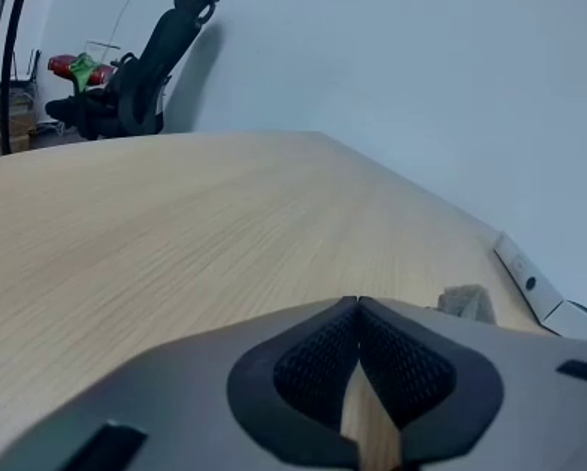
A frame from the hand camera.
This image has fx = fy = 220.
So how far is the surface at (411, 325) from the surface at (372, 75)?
About 93.1 centimeters.
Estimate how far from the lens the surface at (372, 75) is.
About 69.4 centimeters.
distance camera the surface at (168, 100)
About 126.3 centimeters.
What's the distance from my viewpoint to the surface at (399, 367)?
About 7.7 centimeters.
